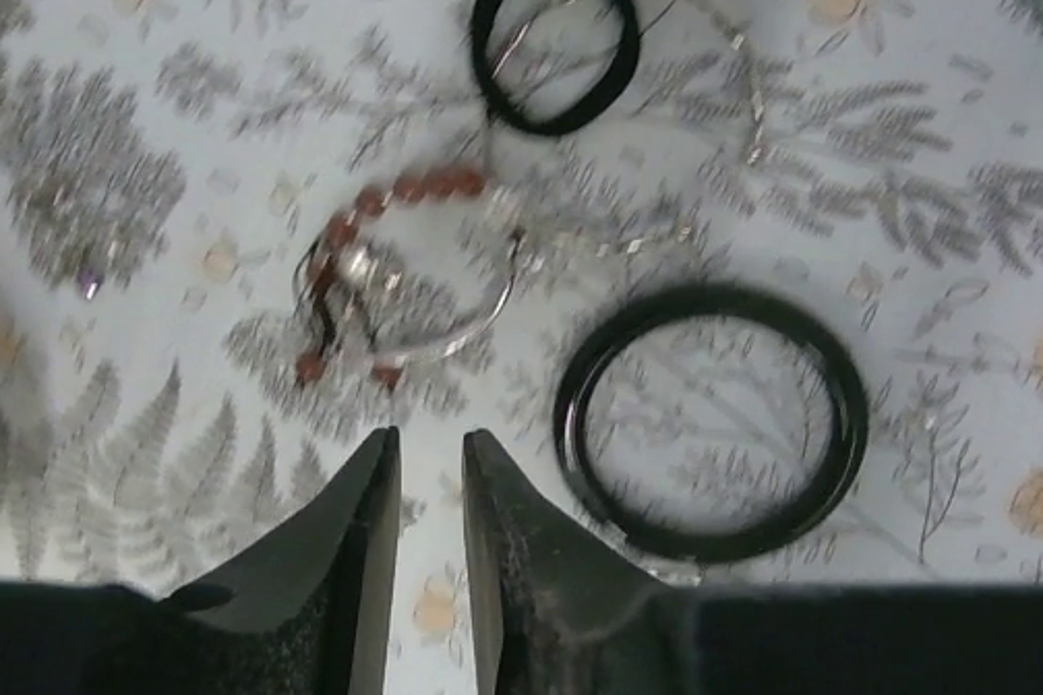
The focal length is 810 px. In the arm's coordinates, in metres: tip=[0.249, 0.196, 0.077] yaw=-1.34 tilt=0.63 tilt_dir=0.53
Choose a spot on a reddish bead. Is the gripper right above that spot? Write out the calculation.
Reddish bead: at (371, 199)
Going straight down, the gripper lands at: (490, 341)
Offset right in the picture ≈ -0.031 m
Offset up in the picture ≈ 0.037 m
Picture right, in the arm's axes = (cos(yaw), sin(yaw)) = (cos(-1.34), sin(-1.34)) = (0.229, -0.973)
Picture up, in the arm's axes = (-sin(yaw), cos(yaw)) = (0.973, 0.229)
Move = offset right × picture right + offset up × picture up = -0.031 × (0.229, -0.973) + 0.037 × (0.973, 0.229) = (0.029, 0.039) m
Goal = tip + move = (0.249, 0.196) + (0.029, 0.039) = (0.278, 0.235) m
Length of the move = √(0.029² + 0.039²) = 0.049 m
Lined up (within 0.02 m)? 0.049 ≥ 0.02, so no
